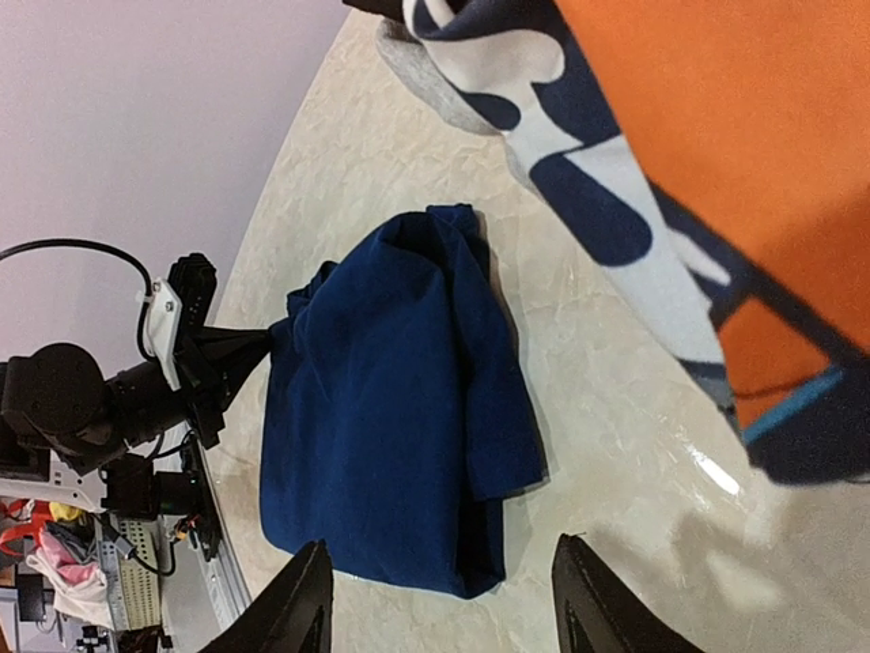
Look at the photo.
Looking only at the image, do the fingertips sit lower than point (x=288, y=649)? no
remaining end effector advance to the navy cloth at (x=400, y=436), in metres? 0.123 metres
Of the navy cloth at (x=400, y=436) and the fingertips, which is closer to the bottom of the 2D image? the fingertips
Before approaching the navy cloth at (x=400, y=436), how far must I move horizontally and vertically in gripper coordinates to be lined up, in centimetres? left: 1.9 centimetres / down: 6.0 centimetres
